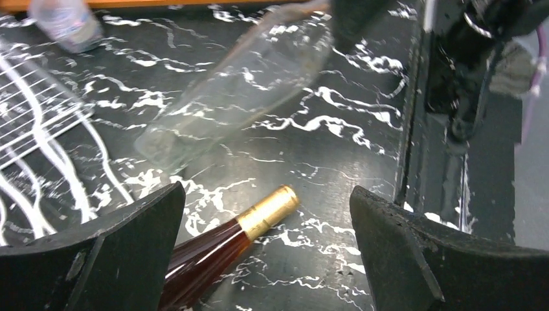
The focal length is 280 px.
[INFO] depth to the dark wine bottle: 10 in
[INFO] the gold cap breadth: 1 in
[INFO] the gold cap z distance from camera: 11 in
